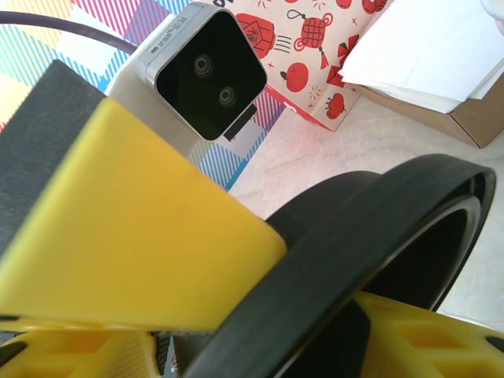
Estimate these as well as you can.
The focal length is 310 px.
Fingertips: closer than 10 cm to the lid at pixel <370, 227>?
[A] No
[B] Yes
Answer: B
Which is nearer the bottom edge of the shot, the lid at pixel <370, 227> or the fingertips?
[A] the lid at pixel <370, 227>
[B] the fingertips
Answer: B
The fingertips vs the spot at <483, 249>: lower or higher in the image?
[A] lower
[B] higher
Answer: A
